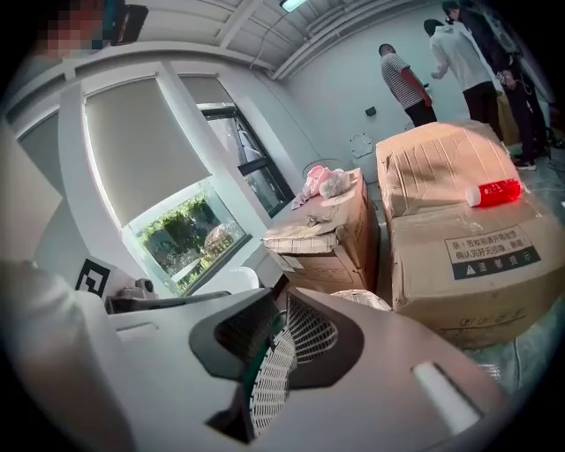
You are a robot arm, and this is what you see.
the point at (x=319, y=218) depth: 54.8 cm
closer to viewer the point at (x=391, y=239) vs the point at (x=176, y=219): the point at (x=391, y=239)
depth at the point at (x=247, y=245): 118.5 cm
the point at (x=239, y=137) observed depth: 159.7 cm
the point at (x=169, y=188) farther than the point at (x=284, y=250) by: 21.6 cm
